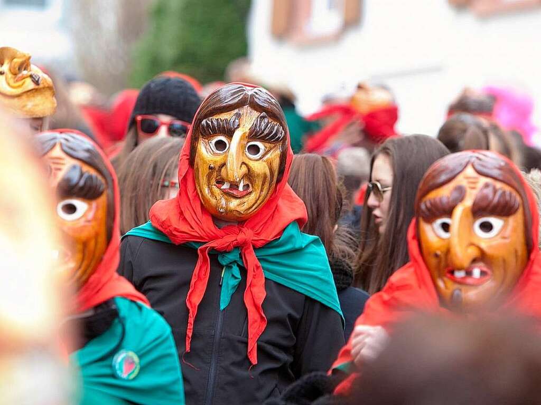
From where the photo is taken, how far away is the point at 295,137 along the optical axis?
11.5 meters

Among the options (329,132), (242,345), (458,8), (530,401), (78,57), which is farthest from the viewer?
(78,57)

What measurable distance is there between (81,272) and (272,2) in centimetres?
1915

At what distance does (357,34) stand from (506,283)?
15.4 m

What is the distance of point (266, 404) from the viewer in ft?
15.0

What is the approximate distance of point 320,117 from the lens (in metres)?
12.0

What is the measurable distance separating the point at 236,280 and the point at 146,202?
5.97 feet

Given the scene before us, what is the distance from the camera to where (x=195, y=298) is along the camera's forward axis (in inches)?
214

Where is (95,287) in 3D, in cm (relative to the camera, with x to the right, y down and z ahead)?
(-43, 21, 408)

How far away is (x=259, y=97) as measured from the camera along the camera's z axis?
18.1 feet

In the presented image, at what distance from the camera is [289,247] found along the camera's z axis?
5.65 meters

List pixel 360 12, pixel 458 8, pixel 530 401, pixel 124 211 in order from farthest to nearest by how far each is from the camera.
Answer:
pixel 360 12
pixel 458 8
pixel 124 211
pixel 530 401

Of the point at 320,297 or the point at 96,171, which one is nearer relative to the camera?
the point at 96,171

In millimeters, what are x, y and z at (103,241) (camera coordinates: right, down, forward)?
(-410, 97, 4070)

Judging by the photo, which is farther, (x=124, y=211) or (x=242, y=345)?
(x=124, y=211)

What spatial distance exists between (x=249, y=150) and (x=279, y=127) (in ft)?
0.44

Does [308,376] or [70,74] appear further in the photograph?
[70,74]

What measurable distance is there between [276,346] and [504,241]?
5.00 feet

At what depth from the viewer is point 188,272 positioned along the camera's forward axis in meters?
5.57

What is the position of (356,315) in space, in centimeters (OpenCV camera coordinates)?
(33, 43, 628)

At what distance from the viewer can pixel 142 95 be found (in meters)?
8.93

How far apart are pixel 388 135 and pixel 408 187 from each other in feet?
12.5

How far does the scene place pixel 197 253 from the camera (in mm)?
5653
